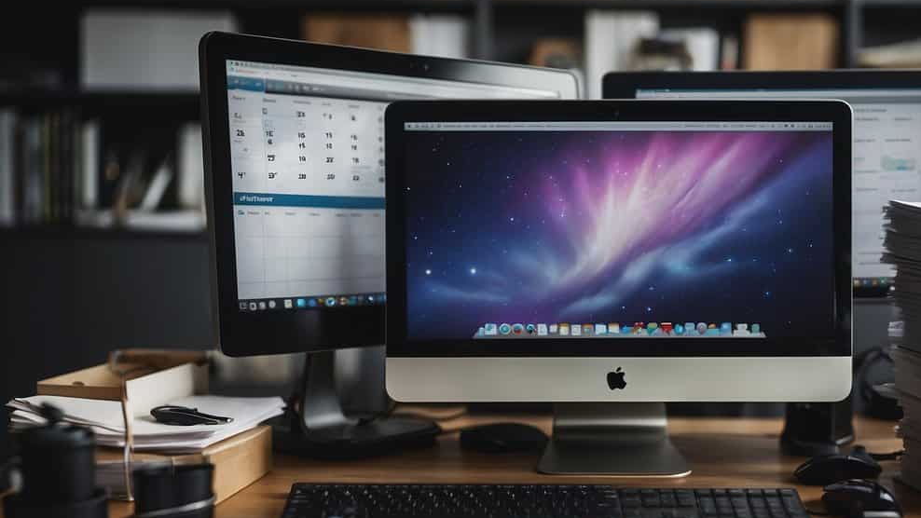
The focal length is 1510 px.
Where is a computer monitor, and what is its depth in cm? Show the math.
Pixel: (620, 261)
Edges: (389, 264), (850, 257)
Span in the image = √((850 - 389)² + (264 - 257)²) = 461 px
Real span ≈ 48.9 cm
Distance from the camera = focal length · real span / span in the image = 1510 · 48.9 / 461 = 160.2 cm
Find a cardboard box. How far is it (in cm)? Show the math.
Pixel: (222, 455)
Edges: (97, 470), (269, 457)
Span in the image = √((269 - 97)² + (470 - 457)²) = 172 px
Real span ≈ 17.0 cm
Distance from the camera = focal length · real span / span in the image = 1510 · 17.0 / 172 = 149.2 cm
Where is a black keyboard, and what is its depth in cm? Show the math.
Pixel: (542, 506)
Edges: (288, 501), (804, 511)
Span in the image = √((804 - 288)² + (511 - 501)²) = 516 px
Real span ≈ 47.9 cm
Distance from the camera = focal length · real span / span in the image = 1510 · 47.9 / 516 = 140.2 cm
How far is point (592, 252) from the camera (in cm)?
160.5
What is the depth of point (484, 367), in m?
1.60
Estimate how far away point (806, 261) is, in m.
1.60
